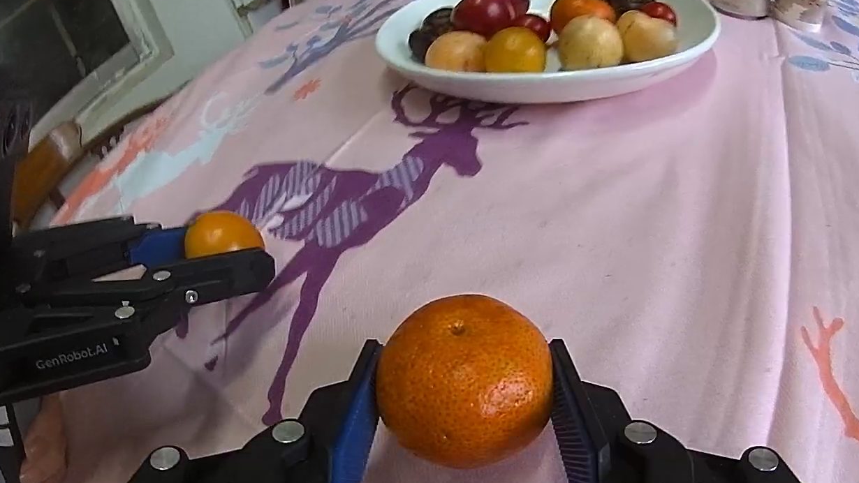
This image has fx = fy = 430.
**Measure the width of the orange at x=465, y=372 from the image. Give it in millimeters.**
Roughly 43mm

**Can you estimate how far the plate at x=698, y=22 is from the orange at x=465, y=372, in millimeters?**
Roughly 300mm

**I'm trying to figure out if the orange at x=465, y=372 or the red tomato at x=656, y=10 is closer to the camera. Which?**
The orange

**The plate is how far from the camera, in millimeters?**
Roughly 252mm

